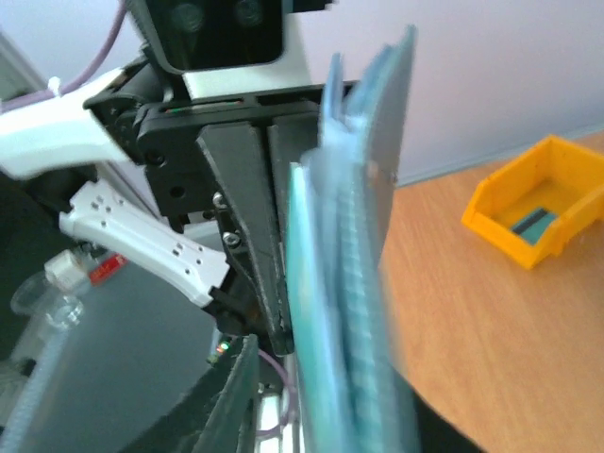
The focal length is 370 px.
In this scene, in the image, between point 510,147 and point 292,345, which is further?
point 510,147

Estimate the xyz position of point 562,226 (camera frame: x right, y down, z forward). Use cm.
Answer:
(32.2, 0.4, 45.0)

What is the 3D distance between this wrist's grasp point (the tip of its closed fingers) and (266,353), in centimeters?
46.3

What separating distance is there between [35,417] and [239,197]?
0.733 m

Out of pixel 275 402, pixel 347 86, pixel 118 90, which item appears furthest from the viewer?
pixel 275 402

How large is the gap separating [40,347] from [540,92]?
1.052 metres

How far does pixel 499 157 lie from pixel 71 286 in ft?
3.031

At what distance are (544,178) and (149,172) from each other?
0.627 metres

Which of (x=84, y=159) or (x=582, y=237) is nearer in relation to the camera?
(x=84, y=159)

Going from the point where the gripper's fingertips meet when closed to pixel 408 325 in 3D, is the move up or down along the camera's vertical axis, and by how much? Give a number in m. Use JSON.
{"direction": "down", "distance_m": 0.105}

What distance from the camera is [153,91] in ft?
0.779

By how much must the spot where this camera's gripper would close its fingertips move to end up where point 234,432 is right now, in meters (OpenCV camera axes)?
(-0.014, 0.009, -0.019)

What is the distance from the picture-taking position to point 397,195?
2.236 feet

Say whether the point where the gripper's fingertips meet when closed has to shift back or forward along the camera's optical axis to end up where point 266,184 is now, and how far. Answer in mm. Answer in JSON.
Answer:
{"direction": "forward", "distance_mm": 28}

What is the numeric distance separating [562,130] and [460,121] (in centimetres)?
20.4

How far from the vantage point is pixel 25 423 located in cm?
61.4

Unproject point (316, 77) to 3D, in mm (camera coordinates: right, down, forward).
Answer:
(29, -242, 615)

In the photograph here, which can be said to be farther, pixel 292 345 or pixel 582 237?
pixel 582 237

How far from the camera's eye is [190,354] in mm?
596

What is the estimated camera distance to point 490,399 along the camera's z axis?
417mm

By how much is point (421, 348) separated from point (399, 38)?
46.1 cm

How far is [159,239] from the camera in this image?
1.460 feet

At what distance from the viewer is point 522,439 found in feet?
1.256

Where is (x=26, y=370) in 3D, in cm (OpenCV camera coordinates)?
(-50.7, 27.3, 68.3)

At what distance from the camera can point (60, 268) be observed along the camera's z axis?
0.787 metres

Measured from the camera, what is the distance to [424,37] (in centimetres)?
57.3

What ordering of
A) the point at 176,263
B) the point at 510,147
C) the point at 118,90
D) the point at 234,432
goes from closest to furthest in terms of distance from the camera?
the point at 234,432 → the point at 118,90 → the point at 176,263 → the point at 510,147
